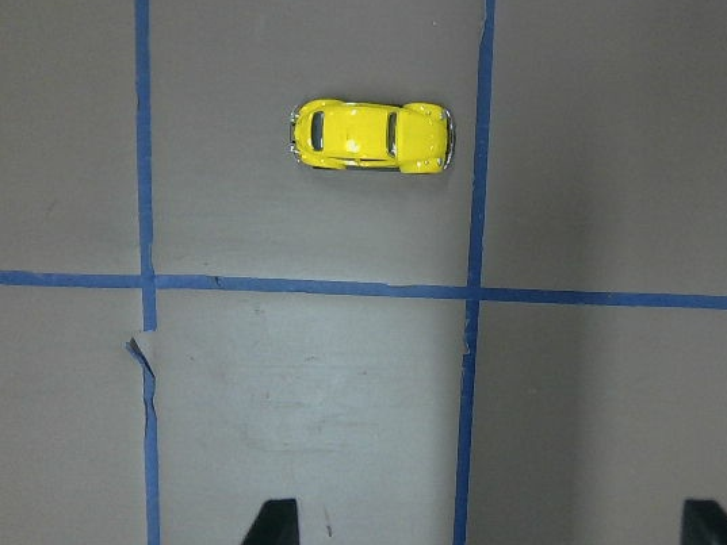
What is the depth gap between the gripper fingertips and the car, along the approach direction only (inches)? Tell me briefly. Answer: Approximately 10.9 in.
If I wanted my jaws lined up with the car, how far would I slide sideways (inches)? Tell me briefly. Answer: Roughly 3.3 in to the left.
